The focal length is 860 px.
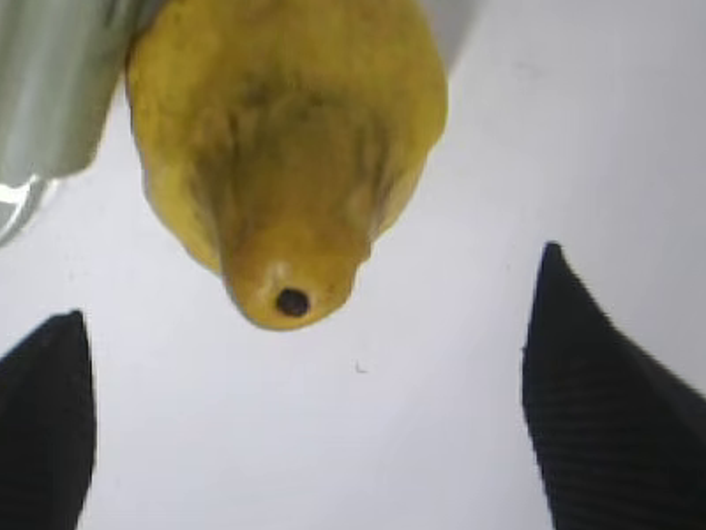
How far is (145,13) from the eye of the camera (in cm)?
20.6

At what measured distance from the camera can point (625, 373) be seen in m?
0.101

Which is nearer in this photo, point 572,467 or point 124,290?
point 572,467

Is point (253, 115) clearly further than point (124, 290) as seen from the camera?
No

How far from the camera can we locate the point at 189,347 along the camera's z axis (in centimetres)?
25.0

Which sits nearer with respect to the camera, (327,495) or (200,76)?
(200,76)

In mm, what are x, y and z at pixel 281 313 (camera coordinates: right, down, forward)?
(-12, 8, 145)

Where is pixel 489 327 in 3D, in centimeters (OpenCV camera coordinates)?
(3.8, 1.7, 24.5)

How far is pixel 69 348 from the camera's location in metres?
0.117

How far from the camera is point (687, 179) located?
226mm

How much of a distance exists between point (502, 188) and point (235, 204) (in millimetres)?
100

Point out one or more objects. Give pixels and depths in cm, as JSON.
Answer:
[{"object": "pear", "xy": [285, 133], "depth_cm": 15.3}]

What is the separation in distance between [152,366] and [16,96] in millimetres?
110

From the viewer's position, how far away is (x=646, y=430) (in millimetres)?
95

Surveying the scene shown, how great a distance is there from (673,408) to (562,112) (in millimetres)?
139

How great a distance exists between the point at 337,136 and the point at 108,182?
96 millimetres

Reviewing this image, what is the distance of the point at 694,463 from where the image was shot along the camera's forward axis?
8.6cm

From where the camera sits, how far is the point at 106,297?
0.800ft
